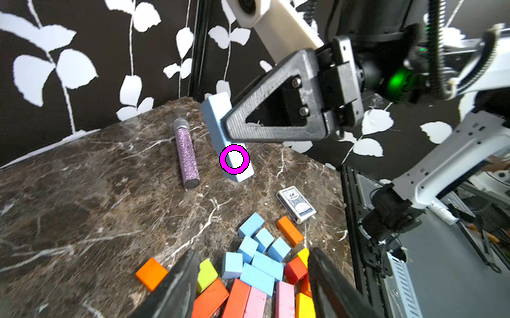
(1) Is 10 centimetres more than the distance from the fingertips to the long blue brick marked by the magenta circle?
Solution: Yes.
